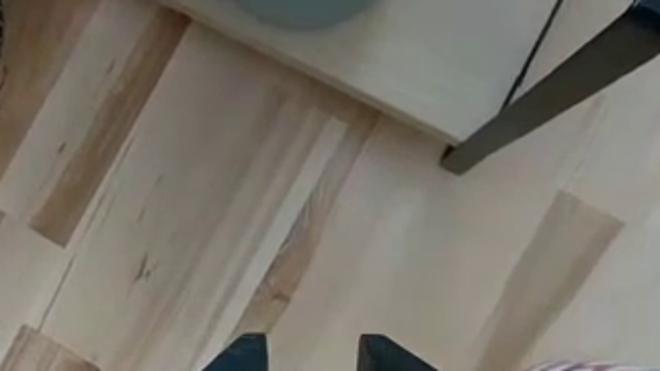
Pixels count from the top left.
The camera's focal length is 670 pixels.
**Estimate depth: pixel (351, 222). (in centimeters)**
30.1 centimetres.

**For this image, determine the depth of pixel (556, 367). (in centimeters)**
23.7 centimetres.

**Say how far pixel (320, 181) is from pixel (357, 76). (in centimeters)**
5.9 centimetres.

**Pixel (283, 195) is how far from the camera (centimeters)?**
30.2 centimetres.

**What distance is pixel (529, 31) from the camera at (centimeters)?**
26.5 centimetres.

**Which lies at the greater depth: pixel (320, 181) or pixel (357, 76)?**
Pixel (320, 181).

